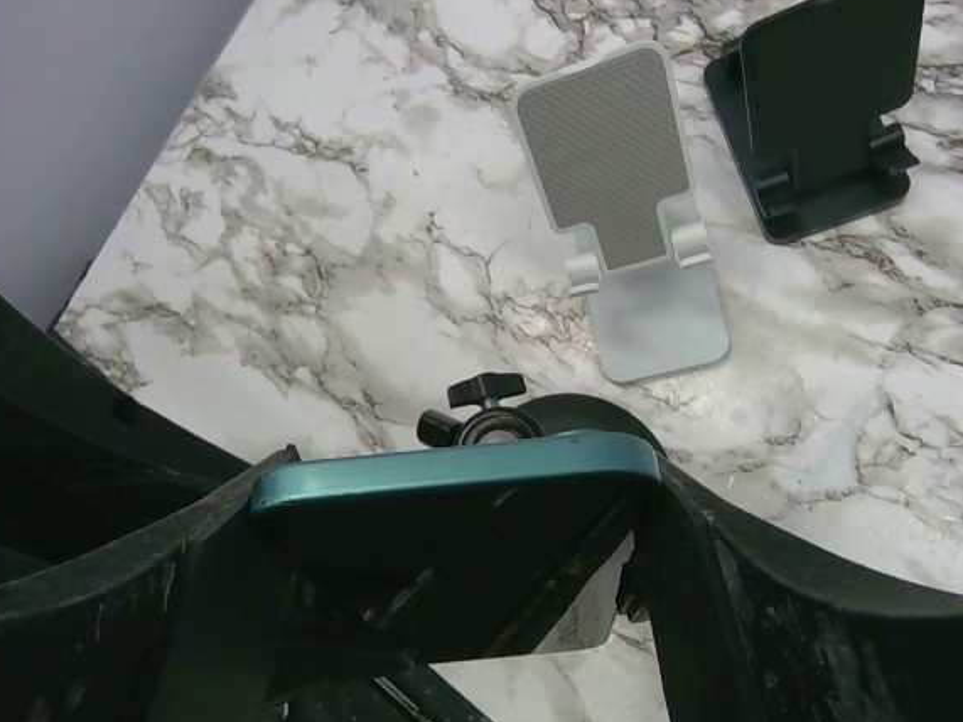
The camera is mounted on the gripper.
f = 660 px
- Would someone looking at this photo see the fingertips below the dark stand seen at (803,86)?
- yes
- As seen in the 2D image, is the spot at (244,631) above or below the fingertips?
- below
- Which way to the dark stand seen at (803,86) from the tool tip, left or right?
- right
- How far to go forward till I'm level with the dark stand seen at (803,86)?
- approximately 19.0 centimeters
